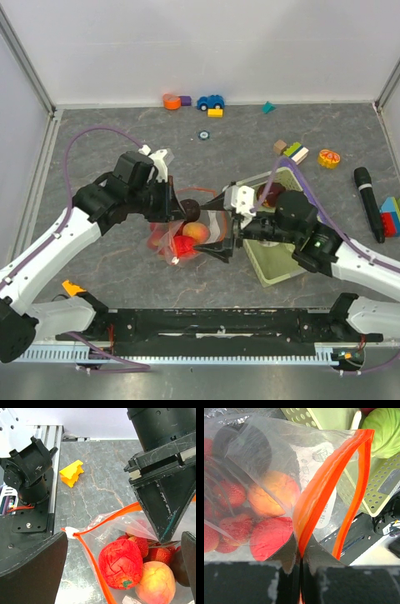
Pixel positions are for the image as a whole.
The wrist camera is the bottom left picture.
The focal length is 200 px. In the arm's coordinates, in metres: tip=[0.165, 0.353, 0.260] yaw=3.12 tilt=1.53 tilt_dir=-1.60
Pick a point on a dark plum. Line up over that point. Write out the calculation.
Dark plum: pixel (177, 568)
Going straight down, the gripper lands at: (113, 592)
Gap right in the image ≈ 0.096 m
Gap up in the image ≈ 0.039 m
Image right, in the arm's axes = (cos(yaw), sin(yaw)) = (cos(3.12), sin(3.12)) = (-1.000, 0.022)
Image up, in the arm's axes = (-sin(yaw), cos(yaw)) = (-0.022, -1.000)
Move = gap right · image right + gap up · image up = 0.096 · (-1.000, 0.022) + 0.039 · (-0.022, -1.000) = (-0.097, -0.037) m
Goal = tip + move = (0.165, 0.353) + (-0.097, -0.037) = (0.068, 0.316) m
Distance to move = √((-0.097)² + (-0.037)²) = 0.104 m
Already lined up (within 0.02 m)? 0.104 ≥ 0.02, so no
